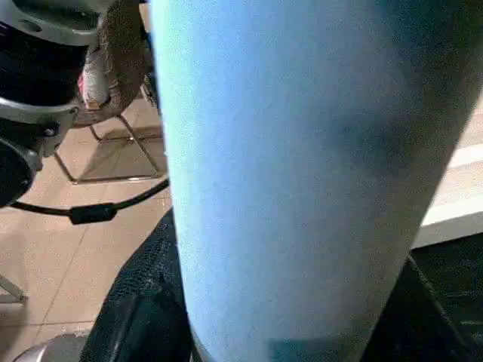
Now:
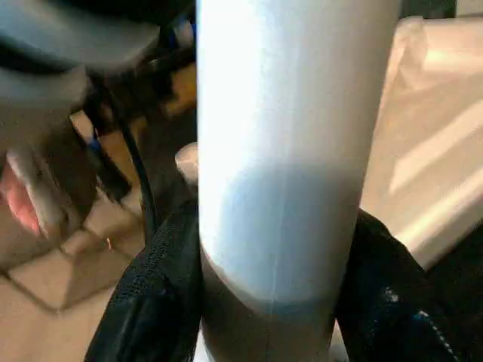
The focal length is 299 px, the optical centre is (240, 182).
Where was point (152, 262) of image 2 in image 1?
on the gripper
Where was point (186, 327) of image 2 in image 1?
on the gripper
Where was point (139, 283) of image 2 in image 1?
on the gripper
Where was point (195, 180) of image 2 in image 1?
hidden
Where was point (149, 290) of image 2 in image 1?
on the gripper
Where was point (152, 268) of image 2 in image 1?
on the gripper
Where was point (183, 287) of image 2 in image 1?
on the gripper
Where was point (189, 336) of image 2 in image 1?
on the gripper
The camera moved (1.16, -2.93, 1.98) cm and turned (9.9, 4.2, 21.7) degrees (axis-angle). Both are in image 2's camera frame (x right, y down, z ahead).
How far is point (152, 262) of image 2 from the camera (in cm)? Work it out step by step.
Same point in image 1: it moves with the camera, so can't triangulate
Depth by eye ~ 6.8 cm
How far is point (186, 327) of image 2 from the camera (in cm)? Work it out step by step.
Same point in image 1: it moves with the camera, so can't triangulate
Depth by eye ~ 6.8 cm
